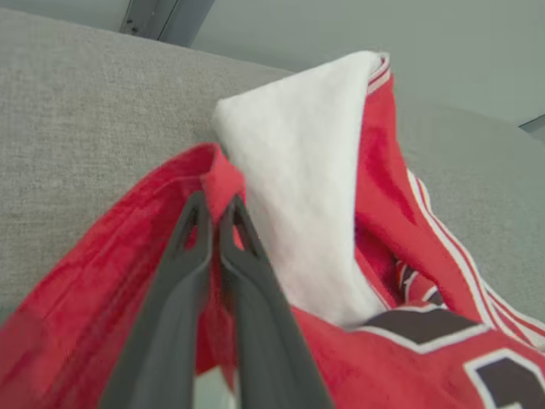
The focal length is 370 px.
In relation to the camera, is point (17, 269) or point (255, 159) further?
point (255, 159)

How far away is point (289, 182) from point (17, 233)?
0.364 ft

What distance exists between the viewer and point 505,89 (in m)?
0.804

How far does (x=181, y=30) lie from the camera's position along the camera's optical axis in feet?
1.605

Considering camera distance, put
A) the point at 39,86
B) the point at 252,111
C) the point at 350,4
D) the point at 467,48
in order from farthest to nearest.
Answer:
the point at 467,48
the point at 350,4
the point at 252,111
the point at 39,86

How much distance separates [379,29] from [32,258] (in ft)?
1.962

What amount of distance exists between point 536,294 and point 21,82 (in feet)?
1.200

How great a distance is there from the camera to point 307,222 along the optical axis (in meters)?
0.165

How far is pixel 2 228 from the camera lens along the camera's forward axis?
0.366ft

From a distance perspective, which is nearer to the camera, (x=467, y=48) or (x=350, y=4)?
(x=350, y=4)

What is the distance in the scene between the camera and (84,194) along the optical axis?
0.134 meters

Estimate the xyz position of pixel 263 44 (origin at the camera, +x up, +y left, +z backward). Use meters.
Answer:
(0.245, 0.013, -0.566)

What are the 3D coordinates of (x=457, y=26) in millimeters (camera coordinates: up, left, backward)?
(271, -278, -609)

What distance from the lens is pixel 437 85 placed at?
29.54 inches

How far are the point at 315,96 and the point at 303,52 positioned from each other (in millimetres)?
452

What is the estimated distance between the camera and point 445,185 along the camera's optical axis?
1.009ft

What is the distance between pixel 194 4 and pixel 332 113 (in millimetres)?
372

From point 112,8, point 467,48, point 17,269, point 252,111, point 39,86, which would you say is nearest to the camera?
point 17,269

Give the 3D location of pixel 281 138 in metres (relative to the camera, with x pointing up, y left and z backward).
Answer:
(0.031, -0.004, -0.179)

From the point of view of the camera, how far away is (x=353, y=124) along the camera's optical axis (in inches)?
7.18

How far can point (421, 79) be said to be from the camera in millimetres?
726

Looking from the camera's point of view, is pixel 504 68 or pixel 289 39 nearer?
pixel 289 39

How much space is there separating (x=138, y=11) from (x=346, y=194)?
421mm
